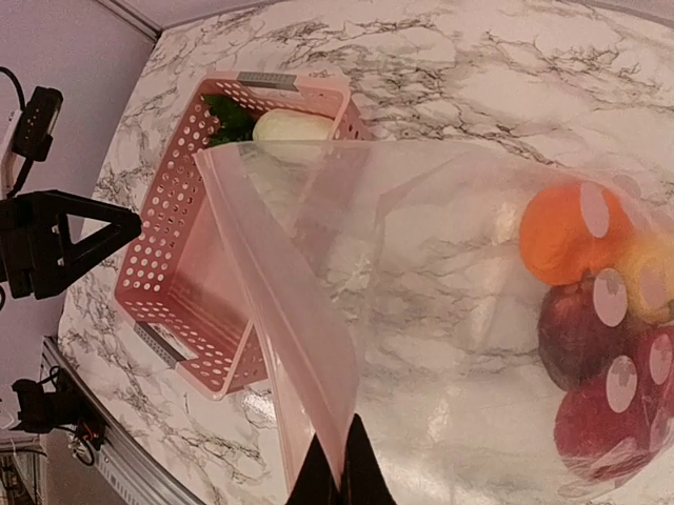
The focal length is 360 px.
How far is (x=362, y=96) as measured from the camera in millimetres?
370

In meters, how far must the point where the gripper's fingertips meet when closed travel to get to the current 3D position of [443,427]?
0.230

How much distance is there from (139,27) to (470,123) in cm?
74.1

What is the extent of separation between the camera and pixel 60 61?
1.698 feet

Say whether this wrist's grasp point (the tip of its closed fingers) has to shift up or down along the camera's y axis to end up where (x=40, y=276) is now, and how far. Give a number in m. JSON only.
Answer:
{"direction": "up", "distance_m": 0.035}

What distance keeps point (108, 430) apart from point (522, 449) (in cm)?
58.6

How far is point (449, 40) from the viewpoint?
337 millimetres

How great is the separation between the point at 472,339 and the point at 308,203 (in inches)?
7.64

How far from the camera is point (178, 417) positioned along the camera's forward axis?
0.405 meters

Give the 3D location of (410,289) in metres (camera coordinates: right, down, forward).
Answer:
(0.072, 0.035, 0.313)

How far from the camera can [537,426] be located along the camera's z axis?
0.791 feet

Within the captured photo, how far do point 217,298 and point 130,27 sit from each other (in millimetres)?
668

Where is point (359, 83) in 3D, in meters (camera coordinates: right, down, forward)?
(0.035, -0.185, 0.375)

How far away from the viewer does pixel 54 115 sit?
19.6 cm

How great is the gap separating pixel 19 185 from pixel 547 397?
0.438m

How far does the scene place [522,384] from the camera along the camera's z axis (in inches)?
10.02

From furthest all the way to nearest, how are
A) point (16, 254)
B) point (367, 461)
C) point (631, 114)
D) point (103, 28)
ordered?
point (103, 28)
point (631, 114)
point (16, 254)
point (367, 461)

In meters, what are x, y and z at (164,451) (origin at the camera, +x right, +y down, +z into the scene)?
(-0.223, 0.276, 0.408)

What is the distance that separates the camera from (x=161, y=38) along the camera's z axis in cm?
61.3

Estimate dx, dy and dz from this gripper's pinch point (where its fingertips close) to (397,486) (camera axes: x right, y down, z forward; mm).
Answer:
(62, 165, 186)

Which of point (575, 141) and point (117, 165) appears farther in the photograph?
point (117, 165)

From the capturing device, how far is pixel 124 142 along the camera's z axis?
0.581 meters

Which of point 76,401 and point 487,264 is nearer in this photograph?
point 487,264

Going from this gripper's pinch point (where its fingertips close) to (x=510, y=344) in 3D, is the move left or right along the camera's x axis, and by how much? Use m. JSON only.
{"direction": "right", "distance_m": 0.148}

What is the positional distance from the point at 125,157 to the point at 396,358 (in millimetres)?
562

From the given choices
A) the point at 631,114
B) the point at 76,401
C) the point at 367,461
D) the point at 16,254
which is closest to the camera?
the point at 367,461

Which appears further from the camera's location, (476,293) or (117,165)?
(117,165)
